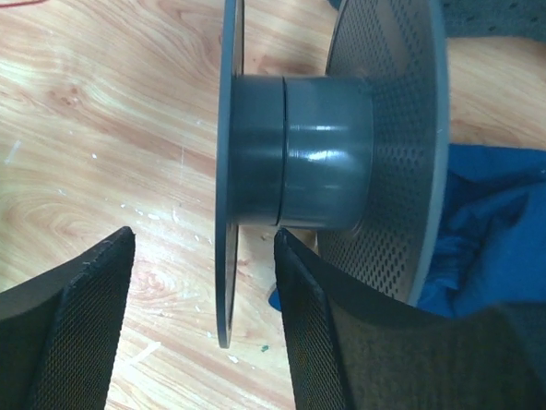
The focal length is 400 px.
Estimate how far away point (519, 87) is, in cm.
30.5
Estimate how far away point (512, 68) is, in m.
0.306
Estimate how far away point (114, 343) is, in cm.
12.1
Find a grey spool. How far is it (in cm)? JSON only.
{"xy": [332, 139], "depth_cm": 16.1}
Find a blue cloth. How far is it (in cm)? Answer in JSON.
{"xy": [525, 236], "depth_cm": 23.5}
